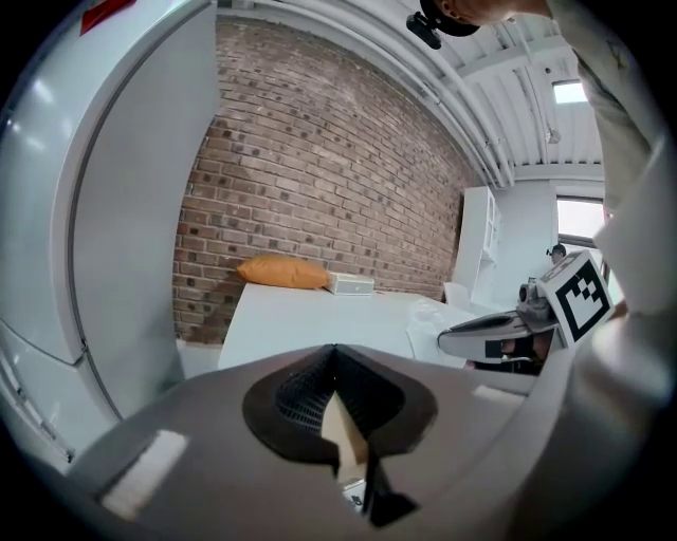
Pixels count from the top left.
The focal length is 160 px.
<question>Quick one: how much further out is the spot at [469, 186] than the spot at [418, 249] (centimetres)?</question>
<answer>39.2 cm</answer>
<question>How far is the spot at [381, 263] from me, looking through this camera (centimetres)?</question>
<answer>108.6 cm</answer>
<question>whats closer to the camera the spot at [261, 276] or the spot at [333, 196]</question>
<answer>the spot at [261, 276]</answer>
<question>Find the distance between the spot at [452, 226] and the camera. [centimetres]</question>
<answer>150.1 cm</answer>
